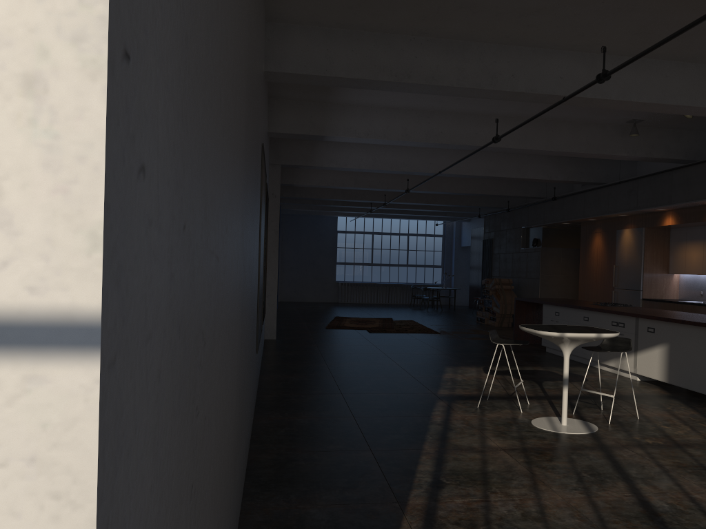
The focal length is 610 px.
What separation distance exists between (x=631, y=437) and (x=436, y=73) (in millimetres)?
4147

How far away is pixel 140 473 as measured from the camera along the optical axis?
793mm

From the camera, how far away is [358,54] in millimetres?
6409

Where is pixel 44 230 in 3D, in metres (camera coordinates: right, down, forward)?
(-0.32, -0.05, 0.58)

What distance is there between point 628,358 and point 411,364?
3.16 metres

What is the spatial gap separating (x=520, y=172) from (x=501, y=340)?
6.81 m

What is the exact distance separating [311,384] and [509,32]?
183 inches

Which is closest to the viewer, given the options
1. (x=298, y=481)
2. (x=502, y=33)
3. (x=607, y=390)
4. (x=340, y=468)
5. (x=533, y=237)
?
(x=298, y=481)

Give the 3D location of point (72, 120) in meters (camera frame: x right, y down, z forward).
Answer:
(-0.29, -0.15, 0.58)

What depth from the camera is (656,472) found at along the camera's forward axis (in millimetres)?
4602

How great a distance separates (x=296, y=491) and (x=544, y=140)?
7.60 meters

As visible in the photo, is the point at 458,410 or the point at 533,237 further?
the point at 533,237

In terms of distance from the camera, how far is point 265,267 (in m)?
10.7

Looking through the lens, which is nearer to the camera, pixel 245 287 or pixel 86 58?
pixel 86 58

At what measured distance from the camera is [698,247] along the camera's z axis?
37.0 feet

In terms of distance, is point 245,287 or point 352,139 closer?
point 245,287

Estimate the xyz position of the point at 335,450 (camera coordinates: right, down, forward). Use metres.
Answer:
(-0.35, 1.39, 4.93)

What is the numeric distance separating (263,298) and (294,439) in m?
3.44

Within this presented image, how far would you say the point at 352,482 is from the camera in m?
4.20

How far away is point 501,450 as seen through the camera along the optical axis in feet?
16.6

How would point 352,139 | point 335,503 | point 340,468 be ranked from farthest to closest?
point 352,139 > point 340,468 > point 335,503

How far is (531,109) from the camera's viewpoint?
9.31m

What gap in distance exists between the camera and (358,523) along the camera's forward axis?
3.52 metres
